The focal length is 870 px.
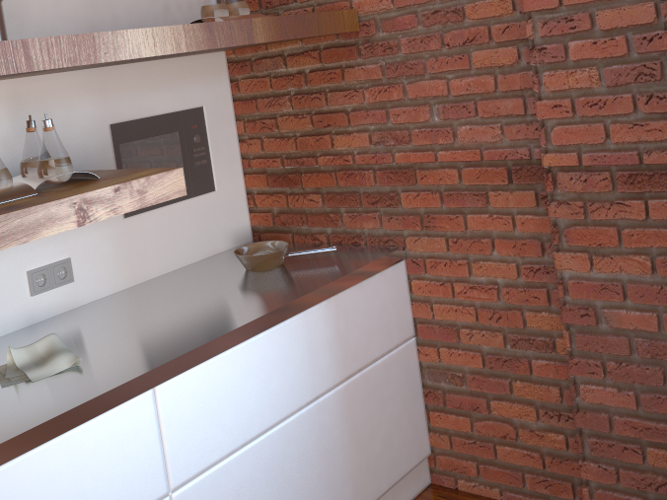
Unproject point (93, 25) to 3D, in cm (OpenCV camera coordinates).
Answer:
(-82, -76, 284)

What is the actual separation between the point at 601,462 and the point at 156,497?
51.7 inches

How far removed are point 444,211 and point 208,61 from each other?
3.56 feet

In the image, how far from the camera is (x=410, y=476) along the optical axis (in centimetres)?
319

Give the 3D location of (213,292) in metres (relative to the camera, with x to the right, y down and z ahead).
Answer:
(-0.39, 0.13, 2.83)

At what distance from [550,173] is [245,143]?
1.32 metres

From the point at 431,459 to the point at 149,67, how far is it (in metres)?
1.73

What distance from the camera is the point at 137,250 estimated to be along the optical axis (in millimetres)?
3053

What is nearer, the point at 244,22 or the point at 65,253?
the point at 244,22

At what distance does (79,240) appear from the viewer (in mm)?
2854

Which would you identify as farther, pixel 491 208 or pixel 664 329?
pixel 491 208

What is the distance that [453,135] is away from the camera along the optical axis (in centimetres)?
286

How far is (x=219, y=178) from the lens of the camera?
336cm

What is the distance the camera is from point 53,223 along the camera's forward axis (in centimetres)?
201

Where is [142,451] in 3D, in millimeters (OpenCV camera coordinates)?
(-466, 483, 2195)

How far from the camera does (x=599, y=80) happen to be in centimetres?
239

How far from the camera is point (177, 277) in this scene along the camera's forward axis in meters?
3.08

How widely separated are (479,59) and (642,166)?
618 millimetres

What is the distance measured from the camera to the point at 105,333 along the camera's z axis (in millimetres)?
2542

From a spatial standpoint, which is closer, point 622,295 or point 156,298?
point 622,295

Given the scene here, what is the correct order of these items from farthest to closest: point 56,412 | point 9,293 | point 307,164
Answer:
point 307,164
point 9,293
point 56,412

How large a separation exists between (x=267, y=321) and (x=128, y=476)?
1.92 feet

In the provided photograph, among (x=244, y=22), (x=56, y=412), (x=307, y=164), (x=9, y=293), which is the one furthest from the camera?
(x=307, y=164)
